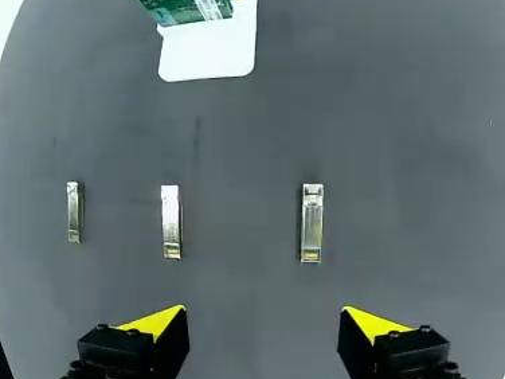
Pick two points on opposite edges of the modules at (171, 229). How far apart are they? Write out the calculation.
Real span ≈ 5.7 cm
Edge pixels: (170, 185), (173, 258)
Apparent span = √((173 − 170)² + (258 − 185)²) = 73 px
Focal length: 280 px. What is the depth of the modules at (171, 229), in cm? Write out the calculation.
Distance = focal length × real span / apparent span = 280 × 5.7 / 73 = 21.9 cm
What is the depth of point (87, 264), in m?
0.224
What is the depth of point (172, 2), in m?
0.142
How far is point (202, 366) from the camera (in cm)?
21.9
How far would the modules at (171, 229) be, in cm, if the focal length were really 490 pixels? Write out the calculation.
Distance = focal length × real span / apparent span = 490 × 5.7 / 73 = 38.3 cm
